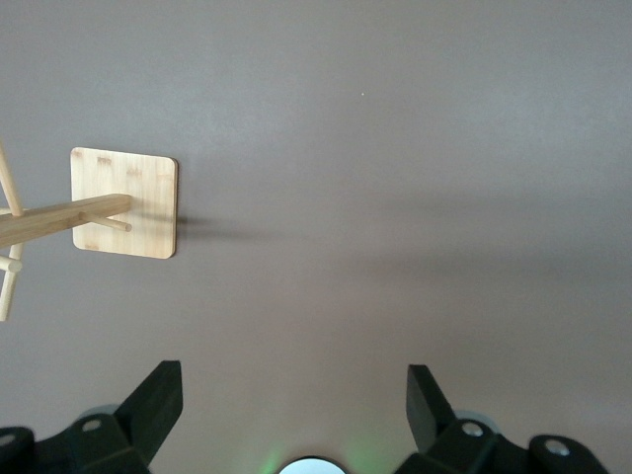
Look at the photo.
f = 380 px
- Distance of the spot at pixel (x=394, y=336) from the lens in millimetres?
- 648 millimeters
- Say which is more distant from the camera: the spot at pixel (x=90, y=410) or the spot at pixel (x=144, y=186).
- the spot at pixel (x=90, y=410)
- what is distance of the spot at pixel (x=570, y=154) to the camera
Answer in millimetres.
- 580 millimeters
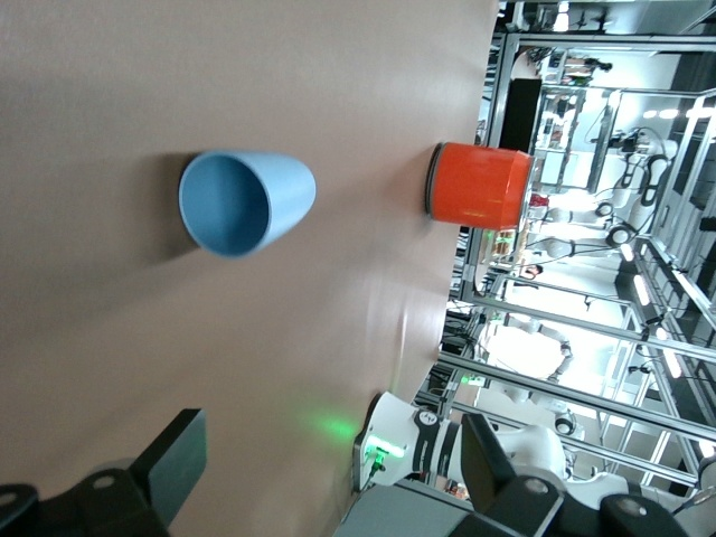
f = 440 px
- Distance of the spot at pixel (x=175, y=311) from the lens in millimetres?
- 345 millimeters
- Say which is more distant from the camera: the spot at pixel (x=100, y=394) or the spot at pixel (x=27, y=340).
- the spot at pixel (x=100, y=394)
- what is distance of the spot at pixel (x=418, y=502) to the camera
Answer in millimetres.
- 975 millimeters
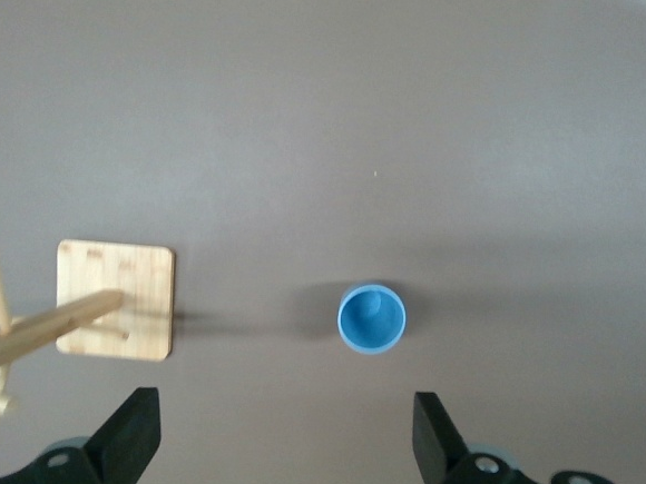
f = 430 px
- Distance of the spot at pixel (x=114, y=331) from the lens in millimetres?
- 450 millimeters
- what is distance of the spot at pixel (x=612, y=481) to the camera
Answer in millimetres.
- 628 millimeters
